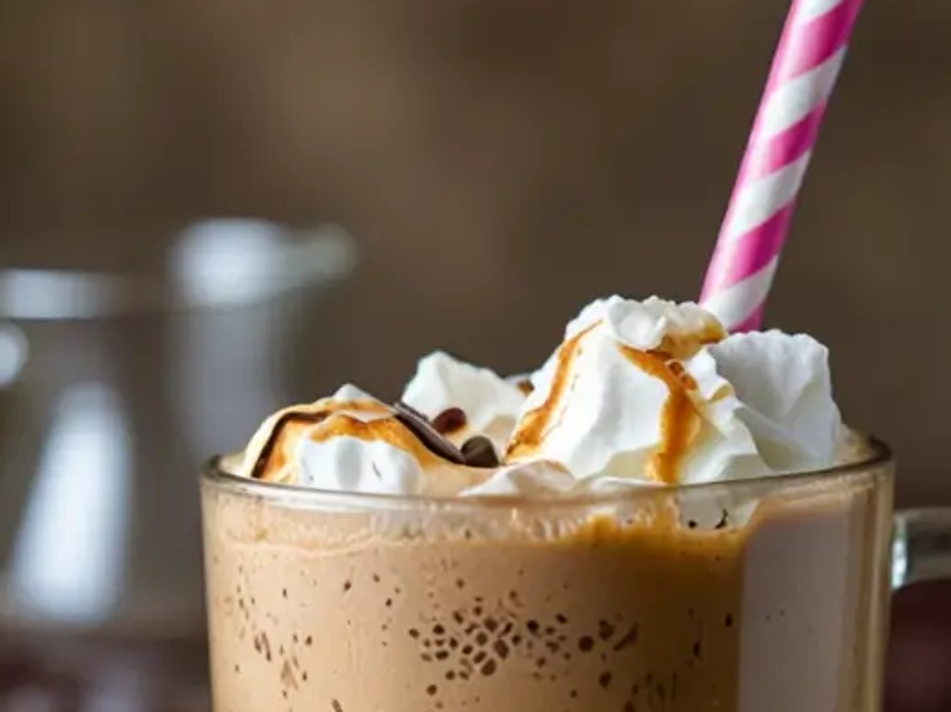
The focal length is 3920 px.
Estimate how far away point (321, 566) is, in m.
0.466
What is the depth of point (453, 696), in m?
0.460
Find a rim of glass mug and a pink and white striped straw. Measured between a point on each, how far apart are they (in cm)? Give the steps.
Rim of glass mug: at (555, 506), depth ≈ 45.3 cm
Pink and white striped straw: at (785, 129), depth ≈ 48.2 cm
Gap in the image plane ≈ 5.5 cm
Depth gap = 48.2 − 45.3 = 2.9 cm
Distance = √(gap in the image plane² + depth gap²) = √(5.5² + 2.9²) = 6.2 cm
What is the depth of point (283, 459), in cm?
47.6
